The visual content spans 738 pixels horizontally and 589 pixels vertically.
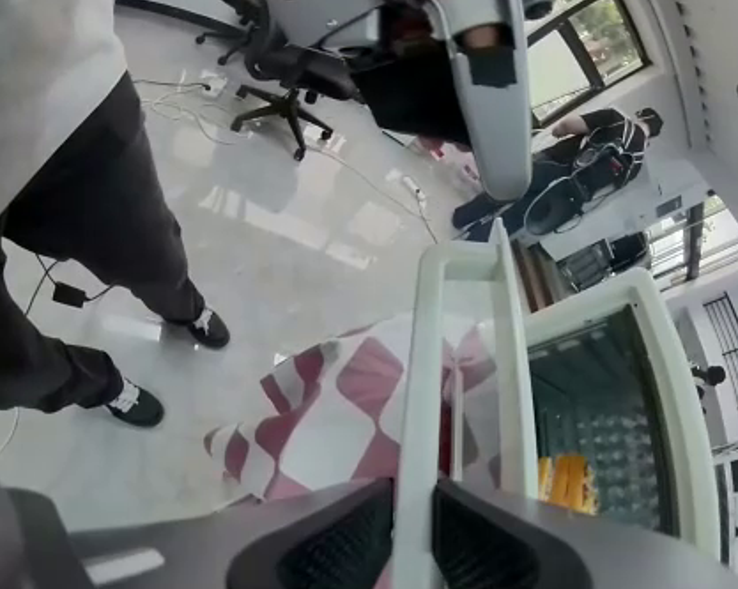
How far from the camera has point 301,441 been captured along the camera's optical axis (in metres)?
0.21

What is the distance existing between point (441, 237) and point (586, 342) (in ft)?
6.02

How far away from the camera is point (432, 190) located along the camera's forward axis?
2.25 m

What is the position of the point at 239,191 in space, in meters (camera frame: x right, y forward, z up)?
(-0.596, 1.190, 0.478)

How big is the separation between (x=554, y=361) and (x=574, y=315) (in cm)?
7.8

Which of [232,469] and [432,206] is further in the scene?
[432,206]

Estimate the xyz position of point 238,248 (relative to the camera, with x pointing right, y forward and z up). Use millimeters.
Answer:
(-521, 1047, 191)

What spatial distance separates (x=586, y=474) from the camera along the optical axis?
0.17 meters

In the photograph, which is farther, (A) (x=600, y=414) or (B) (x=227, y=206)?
(B) (x=227, y=206)

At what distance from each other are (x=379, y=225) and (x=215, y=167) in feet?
3.04

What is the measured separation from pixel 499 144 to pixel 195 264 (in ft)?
3.49

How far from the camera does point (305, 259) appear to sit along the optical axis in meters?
1.20

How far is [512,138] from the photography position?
10.4cm

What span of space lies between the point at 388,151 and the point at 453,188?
0.77 m

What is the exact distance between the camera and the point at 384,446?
0.25 metres

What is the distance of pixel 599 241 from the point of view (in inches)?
111.11

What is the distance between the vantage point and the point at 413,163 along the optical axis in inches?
91.41

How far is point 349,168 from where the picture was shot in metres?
1.75

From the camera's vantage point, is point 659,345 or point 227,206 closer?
point 659,345

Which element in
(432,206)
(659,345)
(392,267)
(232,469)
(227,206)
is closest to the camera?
(659,345)

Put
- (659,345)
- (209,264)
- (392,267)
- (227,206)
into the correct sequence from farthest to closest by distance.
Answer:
(392,267), (227,206), (209,264), (659,345)

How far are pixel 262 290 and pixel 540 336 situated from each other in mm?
966

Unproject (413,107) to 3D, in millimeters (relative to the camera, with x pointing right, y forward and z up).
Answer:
(22, 141, 110)
